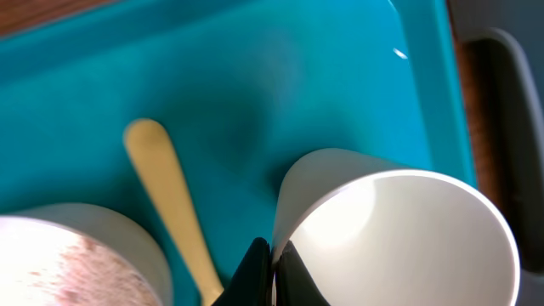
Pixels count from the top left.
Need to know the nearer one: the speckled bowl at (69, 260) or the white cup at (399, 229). white cup
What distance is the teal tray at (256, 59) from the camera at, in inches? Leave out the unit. 6
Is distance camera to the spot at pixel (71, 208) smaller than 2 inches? no
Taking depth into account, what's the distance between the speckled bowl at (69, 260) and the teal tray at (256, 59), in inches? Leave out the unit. 6
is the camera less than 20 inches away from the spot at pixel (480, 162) yes
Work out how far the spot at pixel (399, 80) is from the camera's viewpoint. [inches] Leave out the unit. 6
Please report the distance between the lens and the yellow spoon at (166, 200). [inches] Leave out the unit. 6
